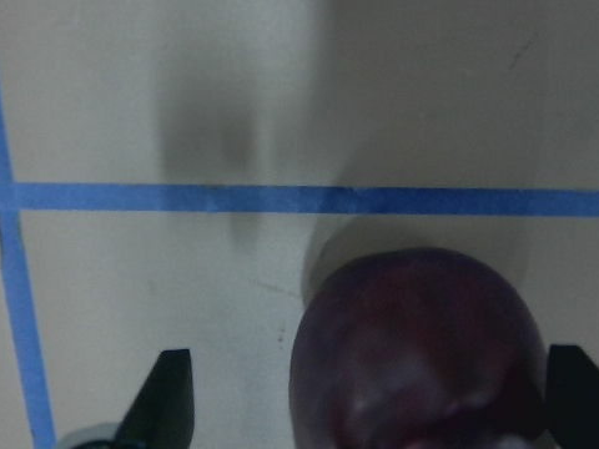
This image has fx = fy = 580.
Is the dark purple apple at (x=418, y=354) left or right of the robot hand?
right

